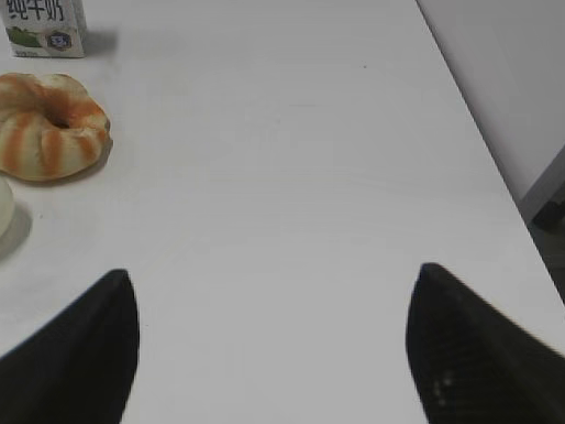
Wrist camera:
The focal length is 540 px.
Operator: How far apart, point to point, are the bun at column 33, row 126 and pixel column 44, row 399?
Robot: 0.379 meters.
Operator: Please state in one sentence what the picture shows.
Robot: The picture shows a mostly bare white surface with a bread item and part of a carton at the left, and two dark gripper fingers in the lower corners.
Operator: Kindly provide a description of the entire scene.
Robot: A largely empty white surface fills most of the view, with a few items along its left side: part of a carton with Chinese characters at the top, a golden-brown ring-shaped bread item below it, and the edge of a pale rounded object. Two dark, blurred shapes, probably the gripper's fingers, enter from the lower left and lower right corners.
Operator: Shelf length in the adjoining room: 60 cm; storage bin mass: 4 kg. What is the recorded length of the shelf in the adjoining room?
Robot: The recorded length of the shelf is 60 cm.
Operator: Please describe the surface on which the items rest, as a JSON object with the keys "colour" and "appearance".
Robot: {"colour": "white", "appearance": "plain and flat"}
